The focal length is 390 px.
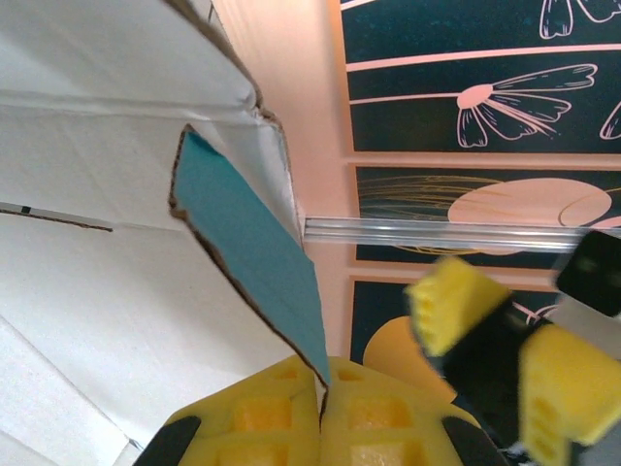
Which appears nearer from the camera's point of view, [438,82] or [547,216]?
[438,82]

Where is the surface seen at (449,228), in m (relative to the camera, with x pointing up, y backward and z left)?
(0.013, -0.760, -0.280)

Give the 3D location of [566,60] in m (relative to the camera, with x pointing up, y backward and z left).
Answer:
(0.162, -0.353, -0.240)

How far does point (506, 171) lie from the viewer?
1.802 feet

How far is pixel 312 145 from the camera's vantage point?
0.535 metres

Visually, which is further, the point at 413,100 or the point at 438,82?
the point at 413,100

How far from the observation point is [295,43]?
36.4 cm

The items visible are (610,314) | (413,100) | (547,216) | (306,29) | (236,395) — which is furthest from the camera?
(547,216)

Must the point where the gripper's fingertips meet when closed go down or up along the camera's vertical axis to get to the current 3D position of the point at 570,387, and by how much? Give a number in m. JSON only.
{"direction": "down", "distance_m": 0.021}

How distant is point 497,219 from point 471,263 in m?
0.100

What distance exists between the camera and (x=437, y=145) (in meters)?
0.505

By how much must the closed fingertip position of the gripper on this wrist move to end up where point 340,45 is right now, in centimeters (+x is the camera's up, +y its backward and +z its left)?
(21.4, -26.8, -2.8)

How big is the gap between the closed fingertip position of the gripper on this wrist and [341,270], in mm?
700

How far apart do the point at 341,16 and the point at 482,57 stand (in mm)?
141

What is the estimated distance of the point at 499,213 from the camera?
691mm

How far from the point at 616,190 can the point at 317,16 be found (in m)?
0.529

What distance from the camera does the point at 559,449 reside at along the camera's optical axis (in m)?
0.146

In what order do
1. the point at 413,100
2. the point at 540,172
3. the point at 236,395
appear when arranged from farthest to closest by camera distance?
the point at 540,172 → the point at 413,100 → the point at 236,395

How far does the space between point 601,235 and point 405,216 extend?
1.747 feet

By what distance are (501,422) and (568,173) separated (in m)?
0.468

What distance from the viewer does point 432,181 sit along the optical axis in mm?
600

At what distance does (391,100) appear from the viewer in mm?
431

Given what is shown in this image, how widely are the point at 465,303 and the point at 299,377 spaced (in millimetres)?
158

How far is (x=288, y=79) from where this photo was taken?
41.3 cm

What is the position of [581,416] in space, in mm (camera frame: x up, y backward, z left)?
(-64, -134, -96)

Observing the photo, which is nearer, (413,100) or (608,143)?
(413,100)

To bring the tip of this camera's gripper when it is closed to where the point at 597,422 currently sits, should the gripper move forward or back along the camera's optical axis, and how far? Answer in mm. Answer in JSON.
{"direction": "forward", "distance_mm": 39}
